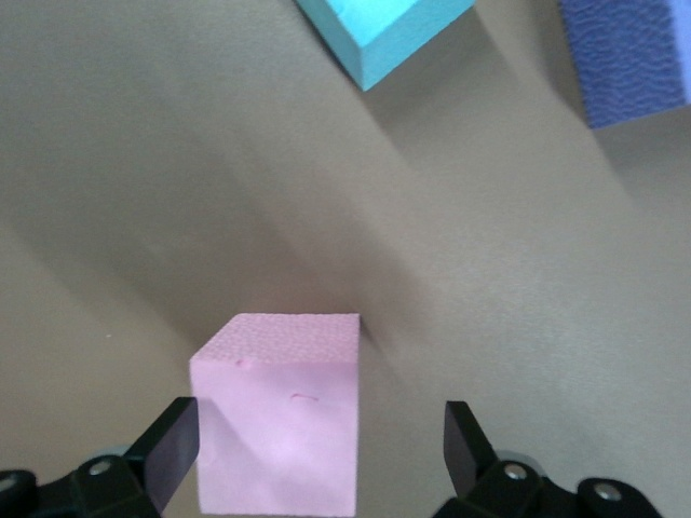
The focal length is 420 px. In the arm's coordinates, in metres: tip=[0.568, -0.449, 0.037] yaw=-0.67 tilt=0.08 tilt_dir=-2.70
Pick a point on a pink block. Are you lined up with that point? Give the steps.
Pink block: at (274, 378)
Spot straight below the gripper: (322, 421)
Error right in the picture ≈ -0.013 m
Error up in the picture ≈ 0.025 m
Picture right, in the arm's axes = (cos(yaw), sin(yaw)) = (cos(-0.67), sin(-0.67)) = (0.784, -0.621)
Picture up, in the arm's axes = (-sin(yaw), cos(yaw)) = (0.621, 0.784)
Move = error right · picture right + error up · picture up = -0.013 · (0.784, -0.621) + 0.025 · (0.621, 0.784) = (0.005, 0.028) m
Target = tip + move = (0.568, -0.449) + (0.005, 0.028) = (0.573, -0.421) m
Length of the move = √(0.005² + 0.028²) = 0.028 m
Lined up (within 0.02 m)? 0.028 ≥ 0.02, so no
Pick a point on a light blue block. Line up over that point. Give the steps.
Light blue block: at (373, 35)
Spot straight below the gripper: (322, 421)
Error right in the picture ≈ 0.022 m
Error up in the picture ≈ 0.135 m
Picture right, in the arm's axes = (cos(yaw), sin(yaw)) = (cos(-0.67), sin(-0.67)) = (0.784, -0.621)
Picture up, in the arm's axes = (-sin(yaw), cos(yaw)) = (0.621, 0.784)
Move = error right · picture right + error up · picture up = 0.022 · (0.784, -0.621) + 0.135 · (0.621, 0.784) = (0.101, 0.092) m
Target = tip + move = (0.568, -0.449) + (0.101, 0.092) = (0.669, -0.357) m
Length of the move = √(0.101² + 0.092²) = 0.137 m
Lined up already (within 0.02 m)? 0.137 ≥ 0.02, so no
